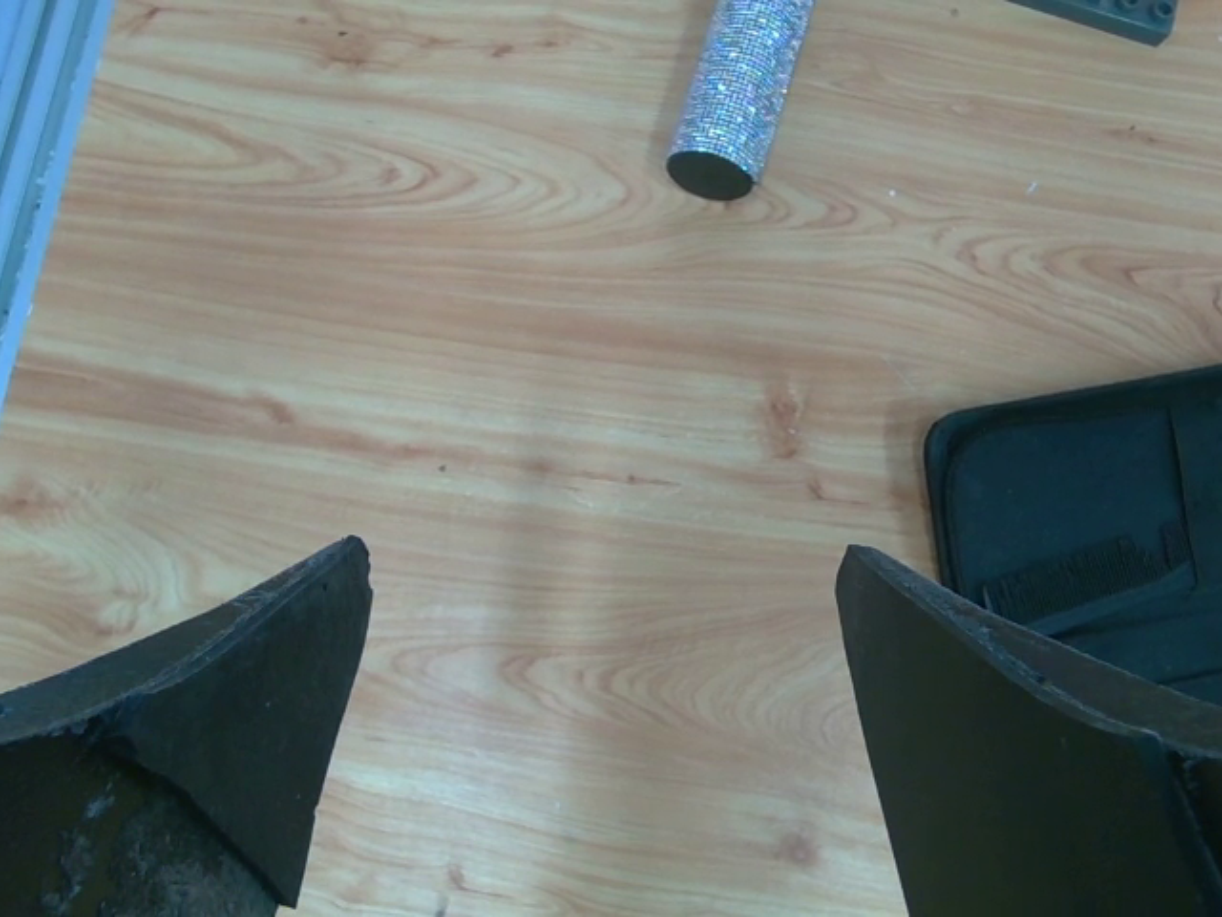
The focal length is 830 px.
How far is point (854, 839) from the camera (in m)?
0.319
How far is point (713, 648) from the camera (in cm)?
33.0
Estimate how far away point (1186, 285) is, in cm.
36.4
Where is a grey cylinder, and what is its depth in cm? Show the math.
Pixel: (745, 71)
Edges: (694, 79), (782, 106)
Size in pixels = √((782 − 694)² + (106 − 79)²) = 92 px
True size ≈ 3.8 cm
Depth = focal length × true size ÷ size in pixels = 830 × 3.8 ÷ 92 = 34.3 cm
